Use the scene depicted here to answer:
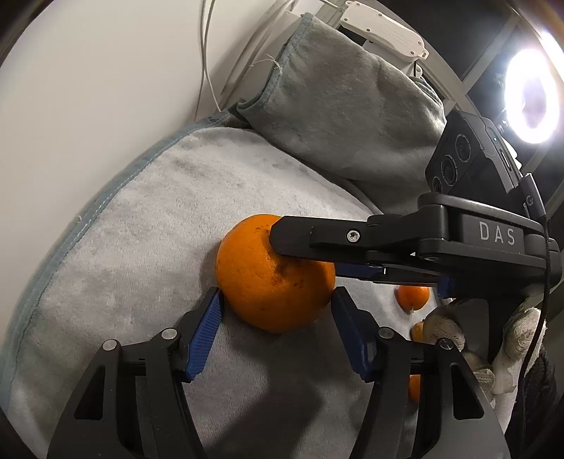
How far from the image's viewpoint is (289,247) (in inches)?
3.87

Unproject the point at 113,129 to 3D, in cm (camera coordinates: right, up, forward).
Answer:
(-10.7, 6.8, 9.7)

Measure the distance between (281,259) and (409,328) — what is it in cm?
20.7

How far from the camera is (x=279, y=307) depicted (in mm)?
101

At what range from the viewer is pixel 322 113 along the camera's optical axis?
251 millimetres

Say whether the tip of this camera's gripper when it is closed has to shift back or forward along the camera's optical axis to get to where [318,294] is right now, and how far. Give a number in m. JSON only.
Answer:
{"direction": "back", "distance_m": 0.023}

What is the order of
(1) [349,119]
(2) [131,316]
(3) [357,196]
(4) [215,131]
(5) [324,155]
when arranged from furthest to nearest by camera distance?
(3) [357,196], (5) [324,155], (1) [349,119], (4) [215,131], (2) [131,316]

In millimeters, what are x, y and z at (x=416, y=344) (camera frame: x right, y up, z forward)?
(56, -45, 66)

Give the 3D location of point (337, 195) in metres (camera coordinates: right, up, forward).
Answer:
(0.083, 0.055, 0.291)

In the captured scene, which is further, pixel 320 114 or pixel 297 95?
pixel 320 114

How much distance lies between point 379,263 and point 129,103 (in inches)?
6.64

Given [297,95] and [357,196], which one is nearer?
[297,95]

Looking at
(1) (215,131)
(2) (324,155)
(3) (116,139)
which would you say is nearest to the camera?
(3) (116,139)

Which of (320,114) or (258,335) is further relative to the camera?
(320,114)

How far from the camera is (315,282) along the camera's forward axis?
10.7cm

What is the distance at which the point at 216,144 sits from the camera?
0.698 feet

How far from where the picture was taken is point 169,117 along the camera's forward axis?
0.168 meters

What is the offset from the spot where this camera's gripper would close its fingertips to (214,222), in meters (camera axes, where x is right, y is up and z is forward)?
(-0.046, 0.043, 0.023)

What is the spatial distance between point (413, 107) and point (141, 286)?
33.9 centimetres

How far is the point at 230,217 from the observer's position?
164 mm

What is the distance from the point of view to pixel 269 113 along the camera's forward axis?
0.234 metres

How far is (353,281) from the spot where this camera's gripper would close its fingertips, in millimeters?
100

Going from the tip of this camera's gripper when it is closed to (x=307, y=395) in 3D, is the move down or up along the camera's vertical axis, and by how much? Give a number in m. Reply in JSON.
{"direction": "down", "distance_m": 0.064}

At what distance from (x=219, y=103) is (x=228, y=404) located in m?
0.340

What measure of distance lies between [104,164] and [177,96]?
9.7 cm

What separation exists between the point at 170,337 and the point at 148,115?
160 mm

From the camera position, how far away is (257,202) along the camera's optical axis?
0.192 m
